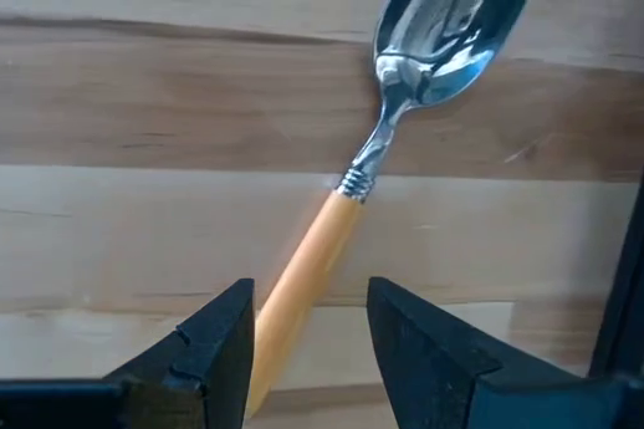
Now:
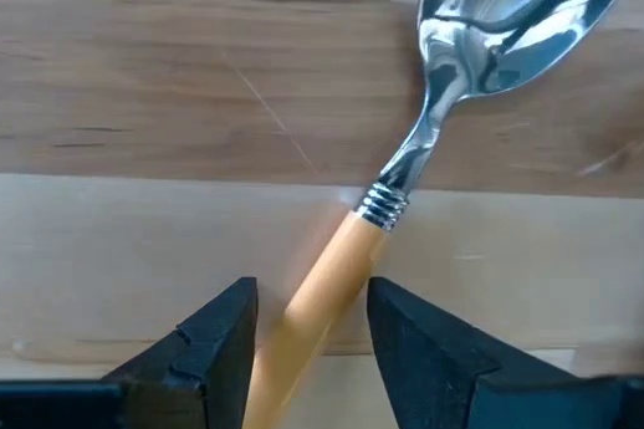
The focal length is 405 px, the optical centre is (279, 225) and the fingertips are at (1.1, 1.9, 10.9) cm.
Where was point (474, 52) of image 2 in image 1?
[412, 76]
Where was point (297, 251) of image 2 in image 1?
[293, 224]
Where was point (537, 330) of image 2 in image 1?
[484, 285]
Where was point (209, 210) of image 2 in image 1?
[227, 193]
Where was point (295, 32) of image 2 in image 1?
[289, 66]
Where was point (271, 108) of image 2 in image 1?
[272, 119]
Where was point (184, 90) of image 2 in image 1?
[210, 106]
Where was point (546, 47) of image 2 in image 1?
[463, 73]
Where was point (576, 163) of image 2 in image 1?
[499, 154]
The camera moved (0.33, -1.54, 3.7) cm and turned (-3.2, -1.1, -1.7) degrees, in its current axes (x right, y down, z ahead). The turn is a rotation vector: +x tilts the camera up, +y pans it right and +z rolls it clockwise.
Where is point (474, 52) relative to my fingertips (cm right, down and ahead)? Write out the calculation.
Same point in image 1: (412, 76)
Lens distortion: small
Corrected for the turn = (412, 76) rotated by (3.2, 1.1, 1.7) degrees = (429, 53)
Disparity in x = 429 - 474 = -45 px
Pixels from centre = 429 - 279 = 150 px
Depth = (focal length * move right - pixels from centre * move ahead) / disparity = (405 * 0.33 - 150 * 3.7) / (-45) = (133.65 - 555) / (-45) = -421.35 / (-45) = 9.4 cm
Right of the camera = (x - centre x) * depth / focal length = (474 - 279) * 9.4 / 405 = 4.5 cm
Down from the camera = (y - centre y) * depth / focal length = (52 - 225) * 9.4 / 405 = -4.0 cm
From the fingertips = (right, down, depth) - fingertips = (4.5, -4.0, 9.4) - (1.1, 1.9, 10.9) = (3.4, -5.9, -1.5) cm
Between the fingers? no
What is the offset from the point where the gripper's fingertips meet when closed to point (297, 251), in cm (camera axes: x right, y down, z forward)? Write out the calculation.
Same point in image 1: (293, 224)
Lens distortion: small
Corrected for the turn = (293, 224) rotated by (3.2, 1.1, 1.7) degrees = (301, 202)
Disparity in y = 202 - 251 = -49 px
Pixels from centre = 202 - 225 = -23 px
Depth = (focal length * move down - pixels from centre * move ahead) / disparity = (405 * (-1.54) - (-23) * 3.7) / (-49) = (-623.7 - (-85.1)) / (-49) = -538.6 / (-49) = 11.0 cm
Right of the camera = (x - centre x) * depth / focal length = (297 - 279) * 11.0 / 405 = 0.5 cm
Down from the camera = (y - centre y) * depth / focal length = (251 - 225) * 11.0 / 405 = 0.7 cm
From the fingertips = (right, down, depth) - fingertips = (0.5, 0.7, 11.0) - (1.1, 1.9, 10.9) = (-0.6, -1.2, 0.1) cm
Between the fingers? maybe
